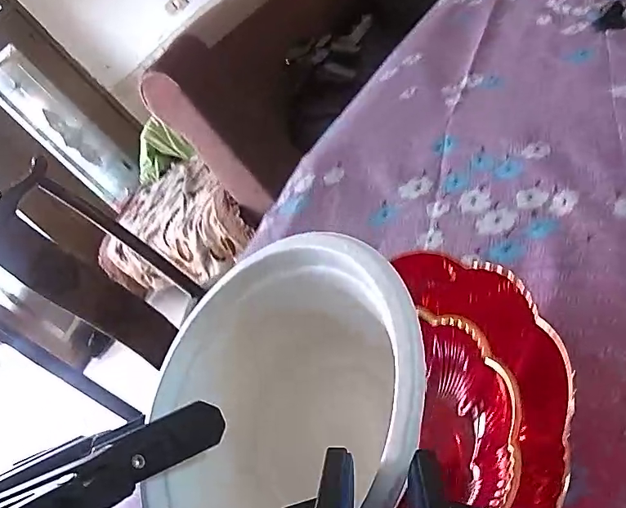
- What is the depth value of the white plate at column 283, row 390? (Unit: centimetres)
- 19 cm
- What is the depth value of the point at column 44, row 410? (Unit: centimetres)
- 266 cm
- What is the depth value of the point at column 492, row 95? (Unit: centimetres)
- 40 cm
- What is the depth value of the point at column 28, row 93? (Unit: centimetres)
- 281 cm
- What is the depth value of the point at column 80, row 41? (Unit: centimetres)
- 288 cm
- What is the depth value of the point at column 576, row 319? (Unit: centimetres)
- 21 cm
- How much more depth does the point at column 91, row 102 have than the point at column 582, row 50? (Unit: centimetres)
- 270 cm
